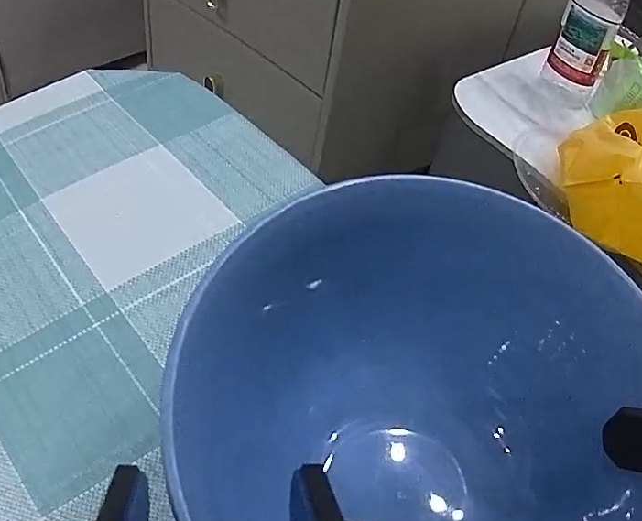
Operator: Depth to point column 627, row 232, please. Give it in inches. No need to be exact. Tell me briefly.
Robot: The estimated depth of point column 627, row 232 from the camera is 17in.
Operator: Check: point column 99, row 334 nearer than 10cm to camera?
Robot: Nope.
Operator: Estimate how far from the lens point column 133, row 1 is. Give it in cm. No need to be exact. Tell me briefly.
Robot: The distance from the camera to point column 133, row 1 is 97cm.
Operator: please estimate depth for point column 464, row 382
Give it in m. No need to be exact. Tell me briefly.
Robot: The range from the camera to point column 464, row 382 is 0.21m.
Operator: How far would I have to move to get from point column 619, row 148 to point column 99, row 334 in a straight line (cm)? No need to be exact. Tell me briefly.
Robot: A straight line from point column 619, row 148 to point column 99, row 334 would be 42cm long.
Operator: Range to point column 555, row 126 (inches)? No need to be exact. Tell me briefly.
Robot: In camera coordinates, point column 555, row 126 has a depth of 23in.
